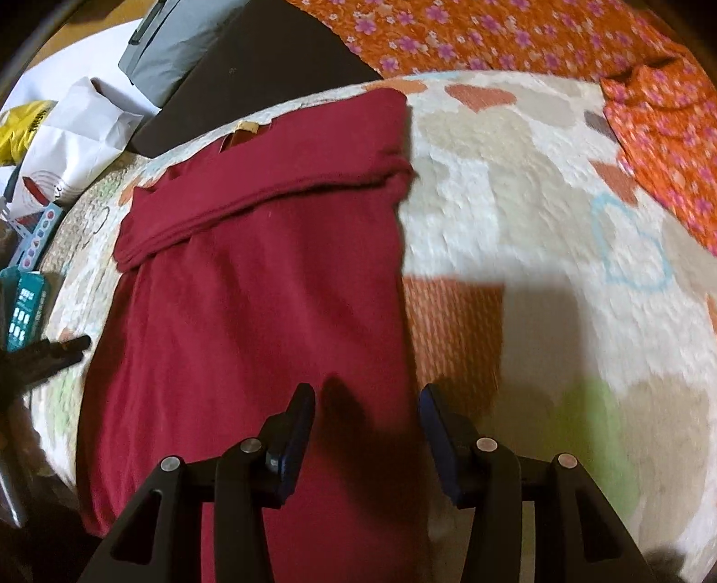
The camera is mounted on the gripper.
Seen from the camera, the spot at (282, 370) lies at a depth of 0.143 metres.
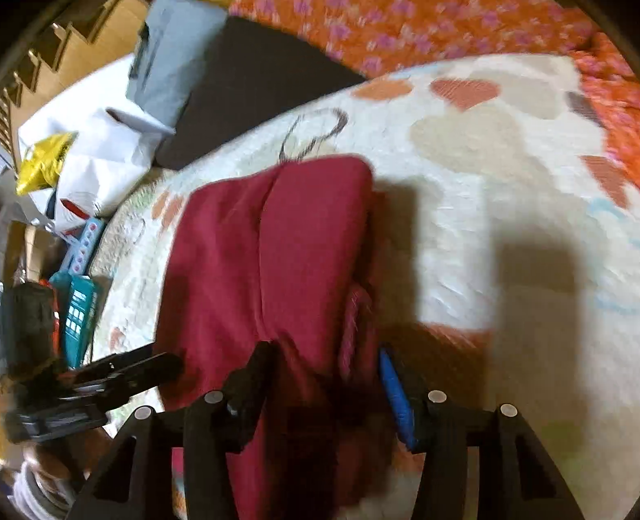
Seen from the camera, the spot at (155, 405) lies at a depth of 0.228 metres.
